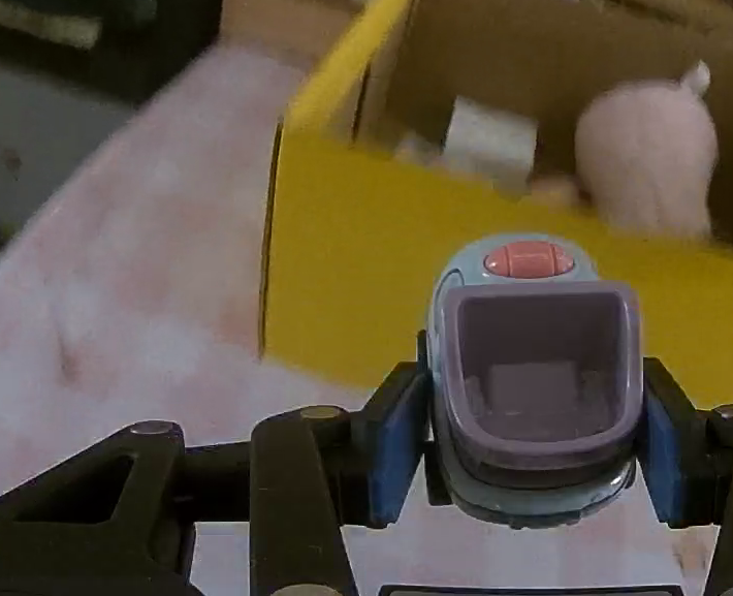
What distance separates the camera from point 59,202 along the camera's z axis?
37.5 cm

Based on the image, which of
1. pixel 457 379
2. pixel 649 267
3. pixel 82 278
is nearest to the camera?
pixel 457 379

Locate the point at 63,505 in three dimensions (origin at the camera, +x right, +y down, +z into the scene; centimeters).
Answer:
(-3.7, 2.6, 8.6)

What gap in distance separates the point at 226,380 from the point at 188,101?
0.684ft

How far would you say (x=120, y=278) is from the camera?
0.347m

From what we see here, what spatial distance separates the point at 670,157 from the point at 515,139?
0.095m

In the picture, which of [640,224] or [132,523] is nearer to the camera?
[132,523]

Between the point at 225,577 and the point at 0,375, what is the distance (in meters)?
0.126

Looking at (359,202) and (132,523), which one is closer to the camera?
(132,523)

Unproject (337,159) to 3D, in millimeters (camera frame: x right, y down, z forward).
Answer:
(-10, -44, 247)

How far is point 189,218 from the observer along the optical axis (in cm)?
38.3

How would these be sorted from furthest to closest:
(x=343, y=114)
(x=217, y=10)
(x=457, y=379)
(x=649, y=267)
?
1. (x=217, y=10)
2. (x=343, y=114)
3. (x=649, y=267)
4. (x=457, y=379)

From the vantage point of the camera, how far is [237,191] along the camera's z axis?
1.326 feet

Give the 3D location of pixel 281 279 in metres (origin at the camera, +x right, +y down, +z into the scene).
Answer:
(-0.032, -0.007, 0.292)

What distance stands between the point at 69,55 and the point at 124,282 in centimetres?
22.2

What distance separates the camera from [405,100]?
46.1 cm

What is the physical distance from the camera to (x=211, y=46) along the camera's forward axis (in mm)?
505

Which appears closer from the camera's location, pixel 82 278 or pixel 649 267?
pixel 649 267

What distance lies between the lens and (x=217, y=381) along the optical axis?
0.318 m

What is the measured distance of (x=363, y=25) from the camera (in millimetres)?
312

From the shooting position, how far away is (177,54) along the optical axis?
1.604 feet

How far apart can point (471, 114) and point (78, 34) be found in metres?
0.267

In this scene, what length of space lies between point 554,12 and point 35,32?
1.136 feet
